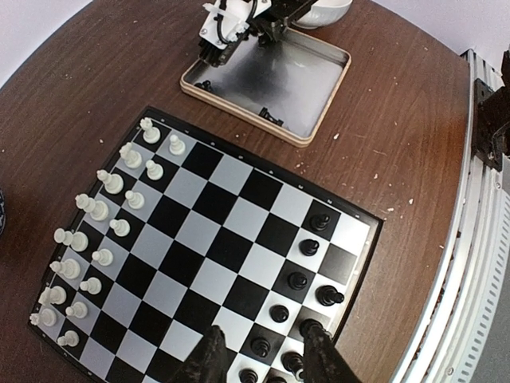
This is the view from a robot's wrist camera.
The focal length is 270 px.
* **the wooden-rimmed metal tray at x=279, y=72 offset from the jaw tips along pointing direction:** 29.2 cm
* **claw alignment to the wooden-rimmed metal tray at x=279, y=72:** Right 1.8 cm, up 10.4 cm
